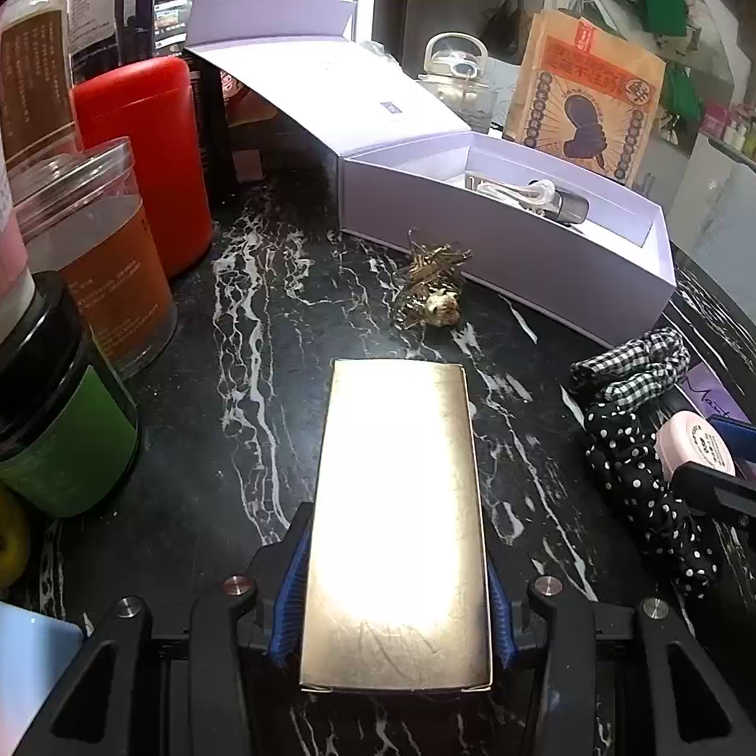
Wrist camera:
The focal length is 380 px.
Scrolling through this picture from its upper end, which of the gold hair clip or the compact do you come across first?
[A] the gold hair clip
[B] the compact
[A]
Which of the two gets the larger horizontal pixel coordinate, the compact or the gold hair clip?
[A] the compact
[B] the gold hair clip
[A]
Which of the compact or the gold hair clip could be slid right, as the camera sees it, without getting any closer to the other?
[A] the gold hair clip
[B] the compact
[B]
